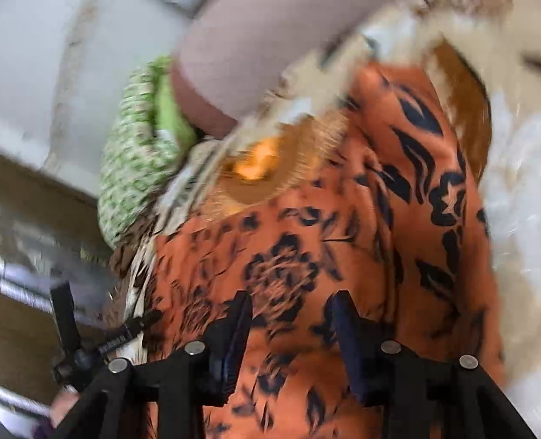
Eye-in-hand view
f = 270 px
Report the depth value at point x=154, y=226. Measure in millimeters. 536 mm
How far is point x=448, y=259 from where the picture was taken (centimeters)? 10.2 cm
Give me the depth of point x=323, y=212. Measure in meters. 0.182 m
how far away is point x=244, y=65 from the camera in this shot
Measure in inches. 14.6 in
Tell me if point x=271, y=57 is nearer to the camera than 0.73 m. yes
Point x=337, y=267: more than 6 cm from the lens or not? yes
